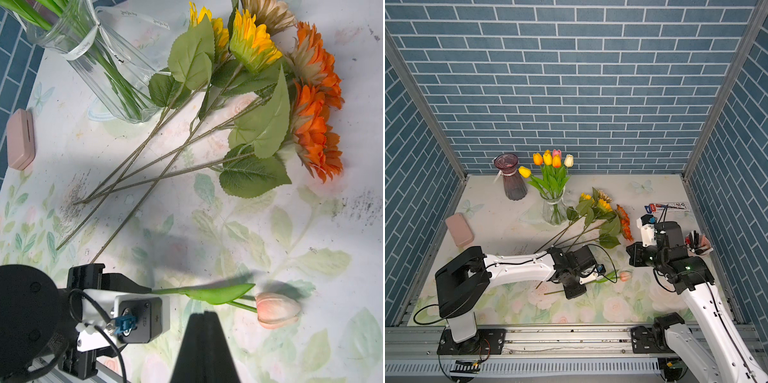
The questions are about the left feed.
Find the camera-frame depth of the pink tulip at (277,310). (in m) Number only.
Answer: 0.230
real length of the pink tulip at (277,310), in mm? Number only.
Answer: 49
